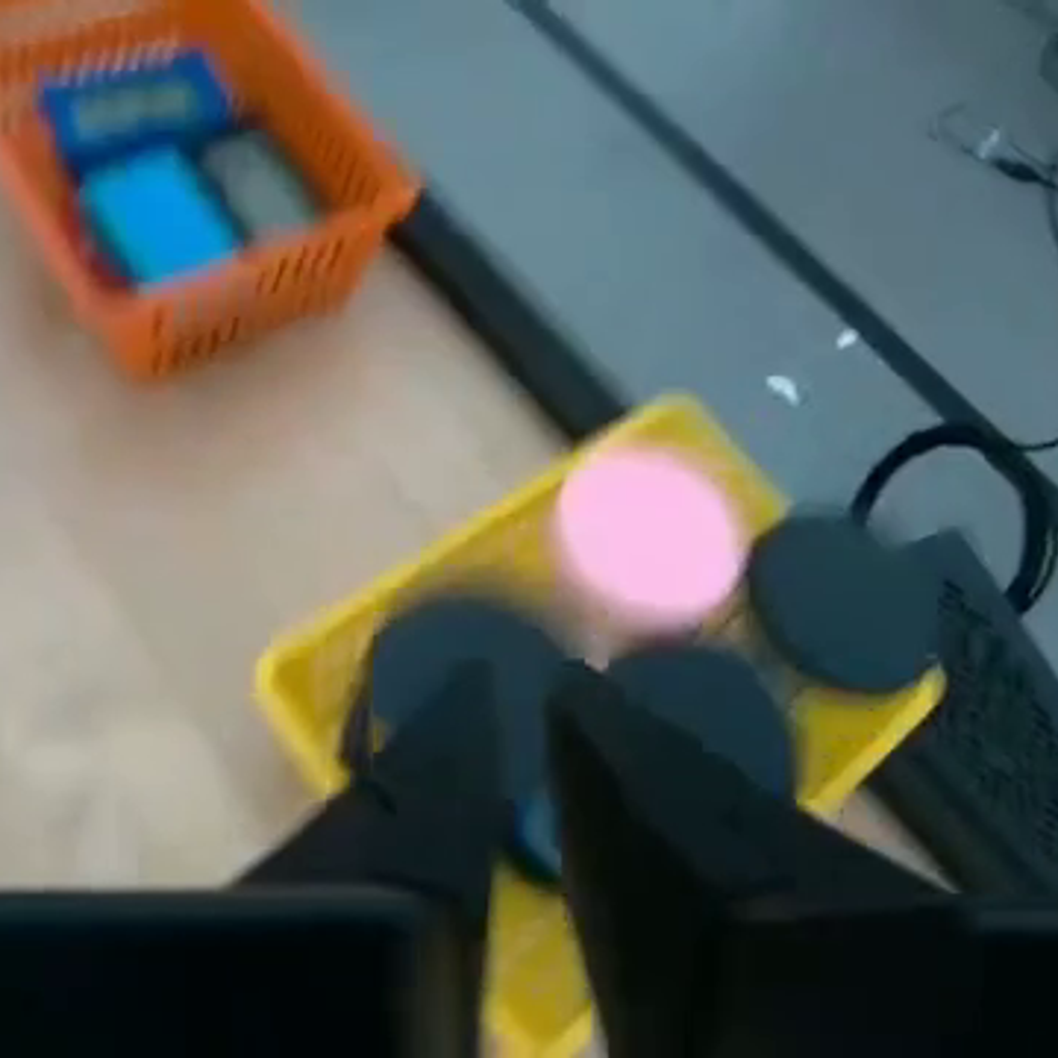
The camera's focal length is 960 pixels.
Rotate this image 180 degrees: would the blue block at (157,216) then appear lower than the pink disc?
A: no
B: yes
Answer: B: yes
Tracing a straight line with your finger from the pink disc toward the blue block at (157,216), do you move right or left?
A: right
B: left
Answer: B: left
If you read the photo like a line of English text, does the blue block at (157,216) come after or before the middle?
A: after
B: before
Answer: B: before
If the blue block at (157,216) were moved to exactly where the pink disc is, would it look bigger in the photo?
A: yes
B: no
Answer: A: yes
